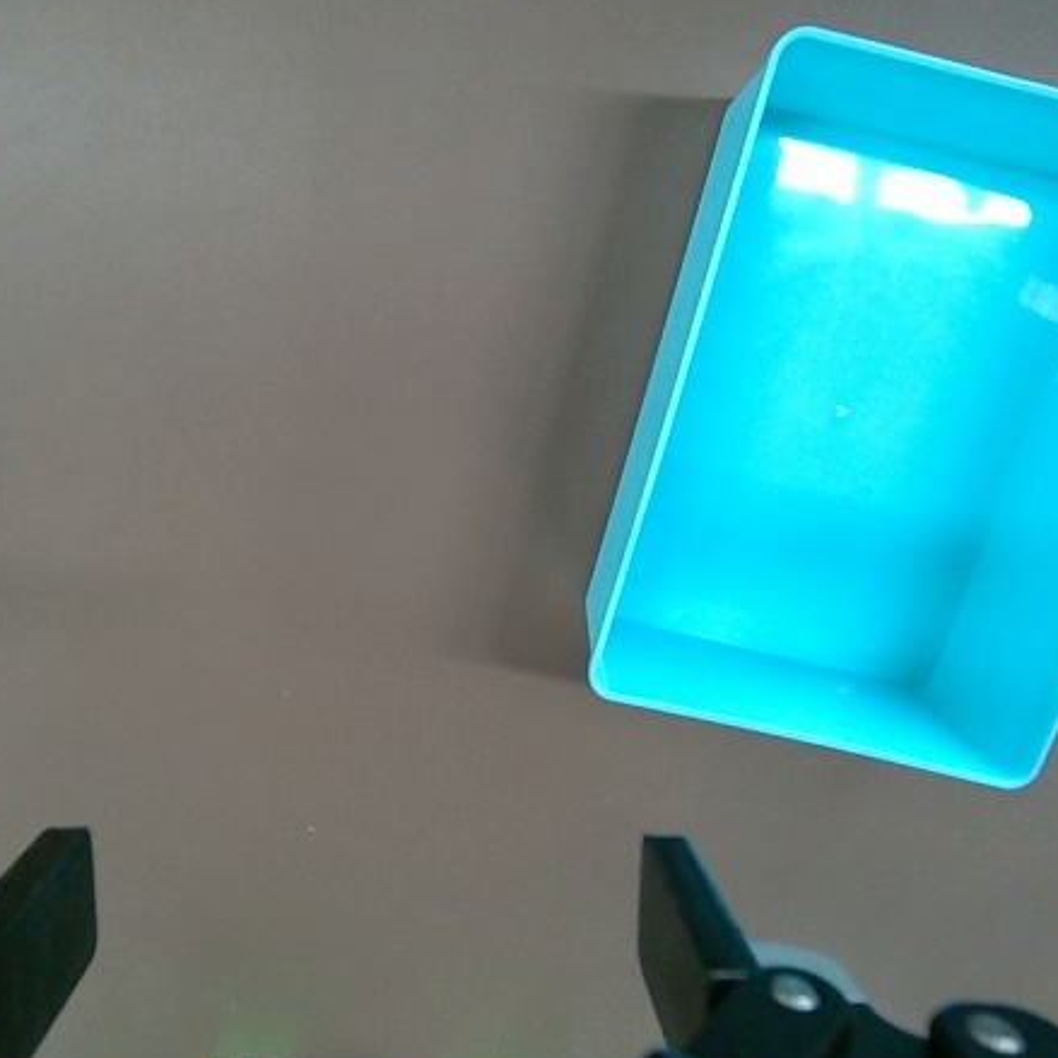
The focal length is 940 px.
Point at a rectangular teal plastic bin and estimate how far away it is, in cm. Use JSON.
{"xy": [921, 406], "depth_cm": 52.9}
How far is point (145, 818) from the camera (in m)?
0.612
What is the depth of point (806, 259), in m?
0.512
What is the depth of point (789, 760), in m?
0.588
